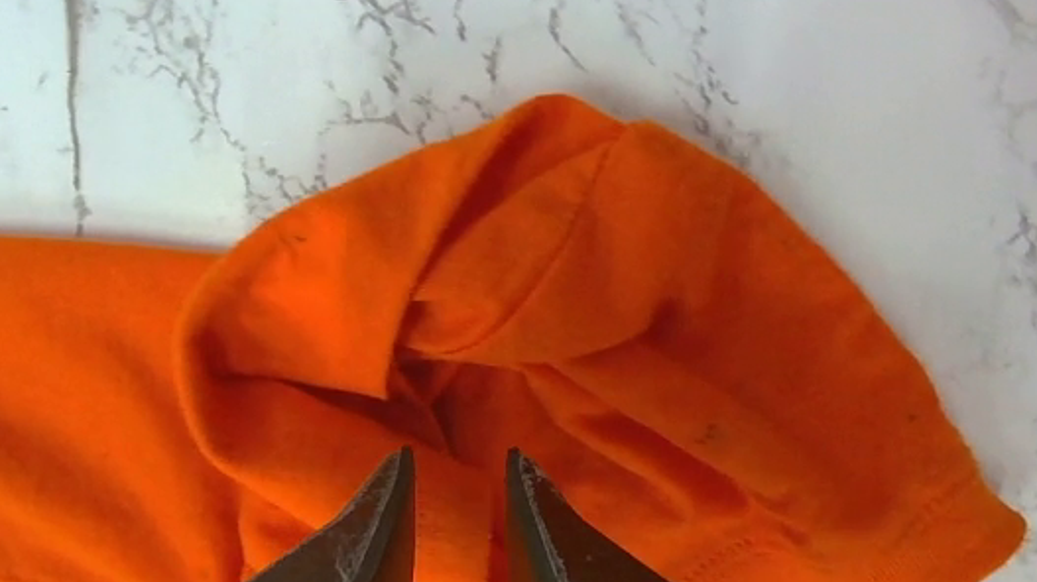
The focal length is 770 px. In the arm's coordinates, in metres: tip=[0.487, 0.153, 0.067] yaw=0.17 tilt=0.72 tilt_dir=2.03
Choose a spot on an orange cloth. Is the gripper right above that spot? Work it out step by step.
Orange cloth: at (89, 423)
Where the gripper would land: (502, 421)
Offset right in the image: about -0.120 m
Offset up in the image: about -0.007 m
Image right, in the arm's axes = (cos(yaw), sin(yaw)) = (cos(0.17), sin(0.17)) = (0.986, 0.169)
Image up, in the arm's axes = (-sin(yaw), cos(yaw)) = (-0.169, 0.986)
Move = offset right * image right + offset up * image up = -0.120 * (0.986, 0.169) + (-0.007) * (-0.169, 0.986) = (-0.117, -0.027) m
Target = tip + move = (0.487, 0.153) + (-0.117, -0.027) = (0.370, 0.126) m
Distance to move = sqrt((-0.117)^2 + (-0.027)^2) = 0.120 m
Lined up (within 0.02 m)? 0.120 >= 0.02, so no
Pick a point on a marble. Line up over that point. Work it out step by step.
Marble: at (164, 67)
Where the gripper would land: (502, 421)
Offset right in the image: about -0.089 m
Offset up in the image: about 0.088 m
Image right, in the arm's axes = (cos(yaw), sin(yaw)) = (cos(0.17), sin(0.17)) = (0.986, 0.169)
Image up, in the arm's axes = (-sin(yaw), cos(yaw)) = (-0.169, 0.986)
Move = offset right * image right + offset up * image up = -0.089 * (0.986, 0.169) + 0.088 * (-0.169, 0.986) = (-0.103, 0.072) m
Target = tip + move = (0.487, 0.153) + (-0.103, 0.072) = (0.384, 0.225) m
Distance to move = sqrt((-0.103)^2 + 0.072^2) = 0.126 m
Lined up to begin with (within 0.02 m)? 0.126 >= 0.02, so no
